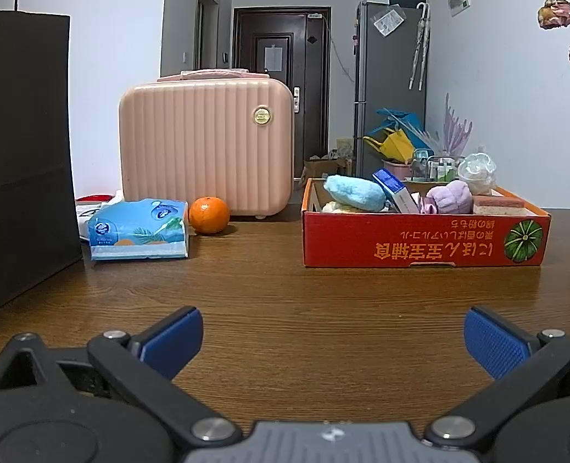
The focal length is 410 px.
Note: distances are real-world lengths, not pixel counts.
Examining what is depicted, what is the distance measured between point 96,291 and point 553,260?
596 millimetres

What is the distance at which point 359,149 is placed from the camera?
322.0 centimetres

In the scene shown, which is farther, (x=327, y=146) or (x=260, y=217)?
(x=327, y=146)

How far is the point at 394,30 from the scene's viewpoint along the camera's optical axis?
286.8 centimetres

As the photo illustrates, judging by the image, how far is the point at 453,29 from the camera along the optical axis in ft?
7.303

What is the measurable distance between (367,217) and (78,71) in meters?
3.021

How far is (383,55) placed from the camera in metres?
2.942

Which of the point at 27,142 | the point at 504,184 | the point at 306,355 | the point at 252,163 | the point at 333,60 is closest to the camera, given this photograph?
the point at 306,355

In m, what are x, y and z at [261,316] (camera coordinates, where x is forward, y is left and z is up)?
(0.392, 0.024, -0.082)

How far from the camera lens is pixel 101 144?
2851 millimetres

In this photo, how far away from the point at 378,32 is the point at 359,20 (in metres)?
0.192

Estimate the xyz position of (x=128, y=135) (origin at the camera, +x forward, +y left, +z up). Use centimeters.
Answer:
(66.0, 27.3, 16.0)

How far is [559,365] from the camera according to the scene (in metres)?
0.072

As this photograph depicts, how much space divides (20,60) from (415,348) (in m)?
0.507

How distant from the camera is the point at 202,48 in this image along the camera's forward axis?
3.903 m

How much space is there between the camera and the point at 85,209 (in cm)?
78.1

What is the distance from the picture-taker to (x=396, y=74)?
9.790 feet

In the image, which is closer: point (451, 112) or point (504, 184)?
point (504, 184)

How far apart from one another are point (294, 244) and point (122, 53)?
2.712 m

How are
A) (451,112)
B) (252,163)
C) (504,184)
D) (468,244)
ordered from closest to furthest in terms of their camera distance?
(468,244)
(252,163)
(504,184)
(451,112)

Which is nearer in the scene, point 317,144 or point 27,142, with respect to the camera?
point 27,142

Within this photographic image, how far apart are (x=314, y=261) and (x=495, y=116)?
5.489 ft

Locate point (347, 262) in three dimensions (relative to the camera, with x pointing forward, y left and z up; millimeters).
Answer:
(497, -76, -38)
